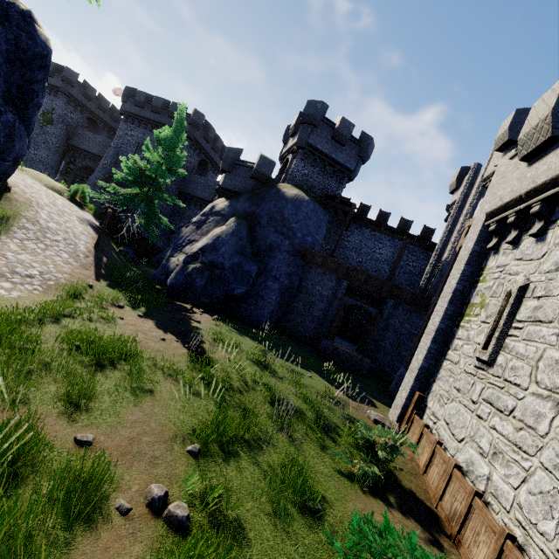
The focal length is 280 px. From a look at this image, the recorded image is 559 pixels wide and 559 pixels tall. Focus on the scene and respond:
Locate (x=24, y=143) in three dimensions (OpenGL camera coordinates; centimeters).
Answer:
(-1165, 621, -1279)

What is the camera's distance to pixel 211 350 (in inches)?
384

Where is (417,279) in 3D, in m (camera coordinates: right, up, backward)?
(11.90, -0.04, -24.19)

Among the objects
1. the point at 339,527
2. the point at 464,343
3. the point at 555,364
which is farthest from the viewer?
the point at 464,343

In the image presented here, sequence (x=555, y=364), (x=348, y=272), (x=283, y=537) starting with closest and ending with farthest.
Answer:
(x=283, y=537), (x=555, y=364), (x=348, y=272)

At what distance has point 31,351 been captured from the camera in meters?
5.32

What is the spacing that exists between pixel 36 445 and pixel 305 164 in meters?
23.4

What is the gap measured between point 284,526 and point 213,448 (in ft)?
5.44

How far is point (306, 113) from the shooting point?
2222cm

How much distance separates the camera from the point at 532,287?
22.3 feet

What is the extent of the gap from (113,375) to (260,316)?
36.6 ft

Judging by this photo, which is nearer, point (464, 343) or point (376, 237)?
point (464, 343)

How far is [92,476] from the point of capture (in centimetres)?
347

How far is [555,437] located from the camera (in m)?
4.70

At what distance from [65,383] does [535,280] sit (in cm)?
1060

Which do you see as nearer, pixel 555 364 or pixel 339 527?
pixel 339 527

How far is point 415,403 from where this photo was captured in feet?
31.4

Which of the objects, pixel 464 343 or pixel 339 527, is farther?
pixel 464 343

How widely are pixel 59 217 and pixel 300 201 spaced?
14.4m

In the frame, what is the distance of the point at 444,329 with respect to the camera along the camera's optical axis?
990cm

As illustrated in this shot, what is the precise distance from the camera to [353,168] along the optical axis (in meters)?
24.0

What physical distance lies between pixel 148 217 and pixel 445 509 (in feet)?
70.2

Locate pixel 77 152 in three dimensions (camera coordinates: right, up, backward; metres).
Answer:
(-29.16, 18.33, -40.31)
